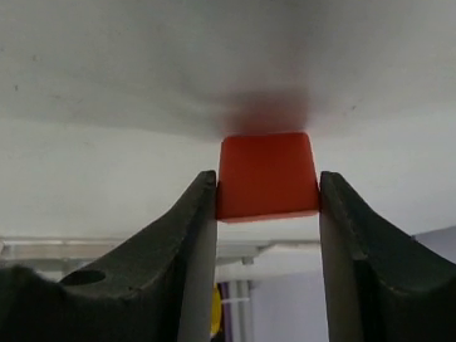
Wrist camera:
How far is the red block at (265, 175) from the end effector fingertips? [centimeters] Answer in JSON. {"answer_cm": 1.5}
